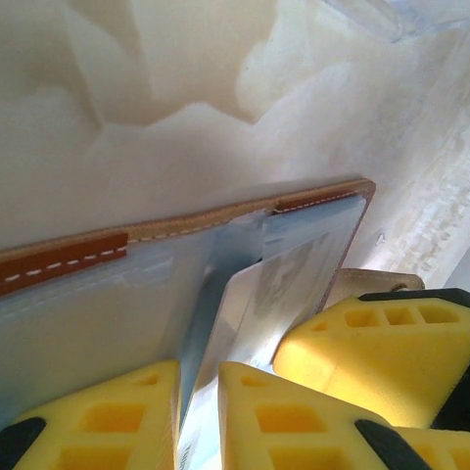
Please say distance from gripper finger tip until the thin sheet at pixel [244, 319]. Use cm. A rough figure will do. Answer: 2 cm
